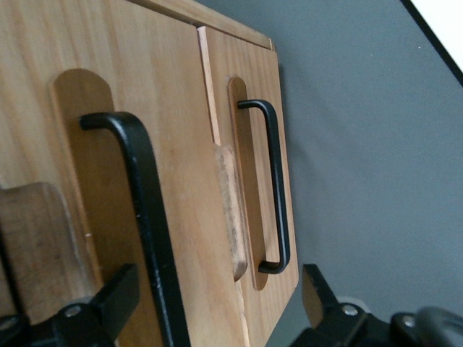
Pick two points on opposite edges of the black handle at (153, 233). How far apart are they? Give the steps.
True size ≈ 10.6 cm
Opposite edges: (107, 113), (185, 316)
Apparent size = √((185 − 107)² + (316 − 113)²) = 217 px
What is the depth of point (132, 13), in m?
0.16
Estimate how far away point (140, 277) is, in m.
0.14
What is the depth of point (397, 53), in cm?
28.8
